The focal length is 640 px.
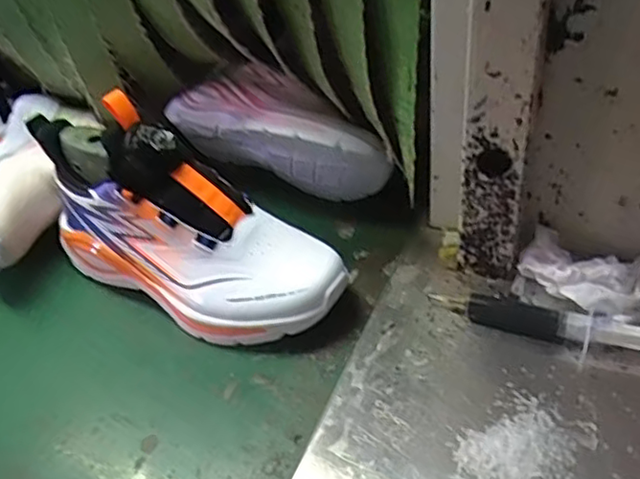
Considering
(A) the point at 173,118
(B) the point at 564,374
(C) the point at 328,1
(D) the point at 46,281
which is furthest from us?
(A) the point at 173,118

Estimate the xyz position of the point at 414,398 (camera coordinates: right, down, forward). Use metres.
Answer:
(0.057, 0.096, 0.388)

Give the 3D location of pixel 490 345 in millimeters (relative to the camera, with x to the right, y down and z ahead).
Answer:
(110, 68, 413)

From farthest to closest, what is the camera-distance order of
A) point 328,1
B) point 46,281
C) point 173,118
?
point 173,118, point 46,281, point 328,1

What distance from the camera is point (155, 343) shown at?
0.481m

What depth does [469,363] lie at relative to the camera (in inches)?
15.92

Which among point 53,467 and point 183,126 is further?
point 183,126

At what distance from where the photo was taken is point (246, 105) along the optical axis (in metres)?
0.568

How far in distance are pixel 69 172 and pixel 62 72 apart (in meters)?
0.146

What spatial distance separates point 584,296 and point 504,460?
12.5 cm

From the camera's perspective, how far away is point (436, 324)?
431 mm

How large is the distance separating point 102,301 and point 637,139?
1.346 ft

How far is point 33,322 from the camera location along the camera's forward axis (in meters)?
0.508

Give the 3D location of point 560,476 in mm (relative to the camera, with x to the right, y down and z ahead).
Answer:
(127, 126, 338)

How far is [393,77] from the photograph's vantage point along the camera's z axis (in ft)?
1.461

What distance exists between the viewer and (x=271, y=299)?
1.465 feet

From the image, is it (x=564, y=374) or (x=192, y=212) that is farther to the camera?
(x=192, y=212)

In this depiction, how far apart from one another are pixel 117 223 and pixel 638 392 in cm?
36.9

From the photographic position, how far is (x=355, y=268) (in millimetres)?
520

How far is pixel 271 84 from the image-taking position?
58.8 cm

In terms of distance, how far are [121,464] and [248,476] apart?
0.085 m

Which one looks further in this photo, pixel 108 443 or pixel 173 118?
pixel 173 118

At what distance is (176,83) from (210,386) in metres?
0.304
